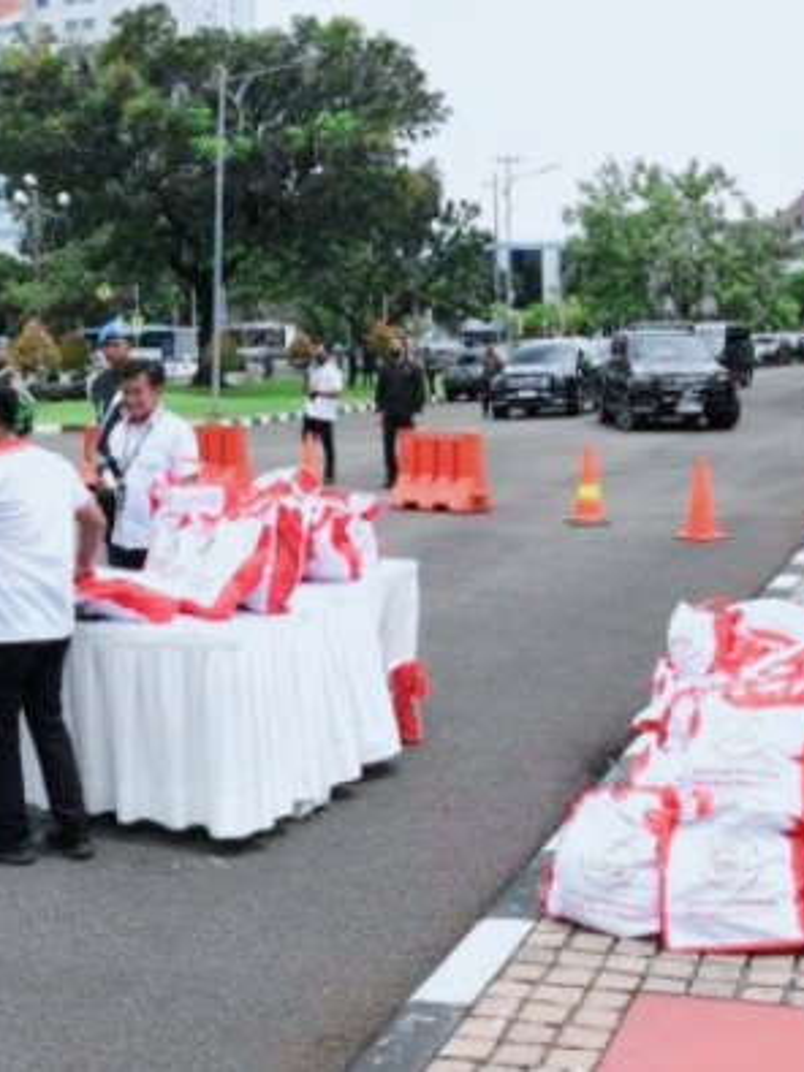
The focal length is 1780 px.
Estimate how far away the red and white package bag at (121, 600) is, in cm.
655.1
